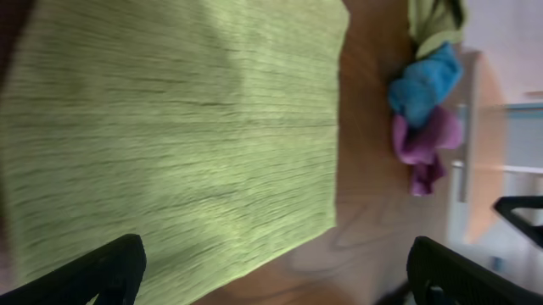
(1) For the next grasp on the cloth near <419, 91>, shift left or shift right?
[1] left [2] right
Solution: 2
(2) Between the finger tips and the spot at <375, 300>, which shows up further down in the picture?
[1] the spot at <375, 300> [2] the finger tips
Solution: 1
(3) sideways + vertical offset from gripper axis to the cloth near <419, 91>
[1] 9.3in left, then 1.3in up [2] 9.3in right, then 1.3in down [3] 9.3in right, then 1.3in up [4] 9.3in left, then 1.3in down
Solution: 2
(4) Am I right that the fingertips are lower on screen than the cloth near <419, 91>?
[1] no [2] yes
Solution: 2
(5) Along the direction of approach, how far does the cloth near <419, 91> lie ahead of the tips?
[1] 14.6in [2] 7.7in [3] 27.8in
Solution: 1
